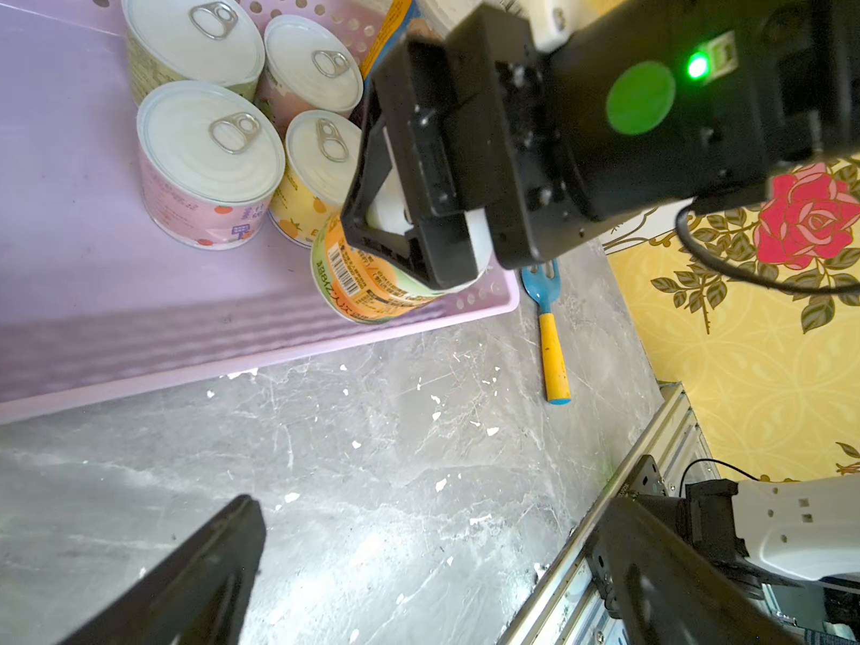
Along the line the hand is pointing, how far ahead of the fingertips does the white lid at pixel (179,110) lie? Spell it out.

seventeen centimetres

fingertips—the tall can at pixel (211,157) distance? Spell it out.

twenty-two centimetres

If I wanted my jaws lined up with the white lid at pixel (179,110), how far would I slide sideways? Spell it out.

fourteen centimetres to the left

